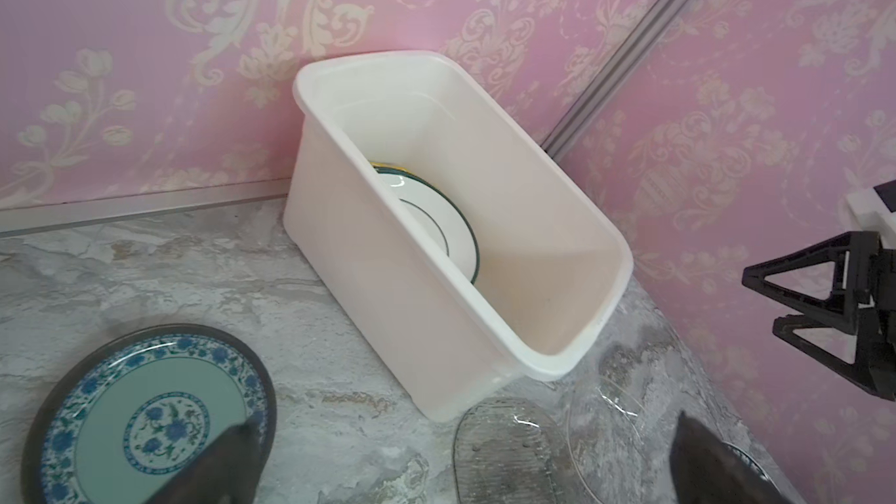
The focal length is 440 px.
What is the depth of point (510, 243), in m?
0.573
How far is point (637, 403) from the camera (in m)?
0.590
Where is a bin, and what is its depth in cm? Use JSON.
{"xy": [458, 336], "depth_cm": 36.1}
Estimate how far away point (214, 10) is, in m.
0.361
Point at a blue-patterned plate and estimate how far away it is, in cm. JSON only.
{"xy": [174, 383], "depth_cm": 35.2}
